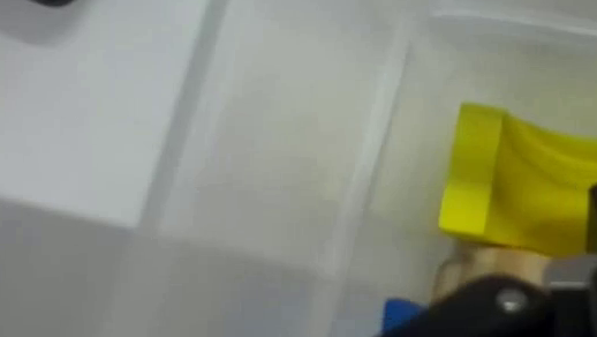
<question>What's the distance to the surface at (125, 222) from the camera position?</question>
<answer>Around 24.7 cm.</answer>
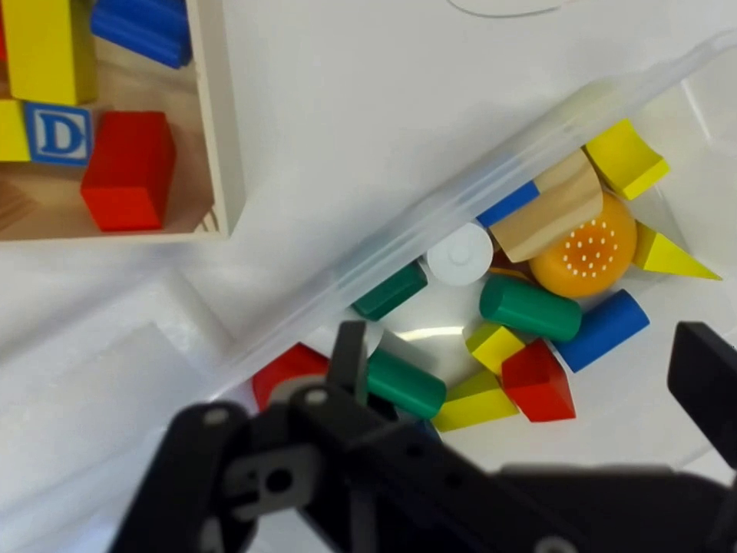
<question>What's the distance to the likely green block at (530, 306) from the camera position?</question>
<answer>Around 35.2 cm.</answer>
